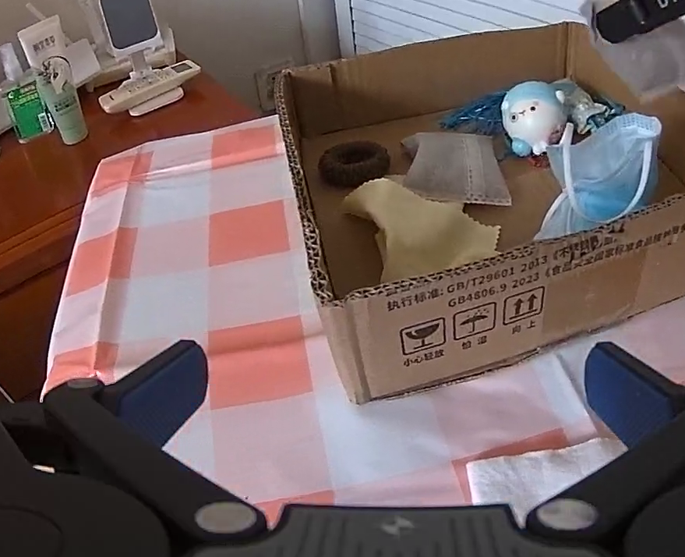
point (479, 357) or point (127, 1) nearer camera:
Point (479, 357)
point (359, 120) or point (221, 309) nearer camera:
Point (221, 309)
point (227, 137) or point (640, 239) nearer camera:
Point (640, 239)
true distance point (221, 309) to point (479, 357):
15.6 cm
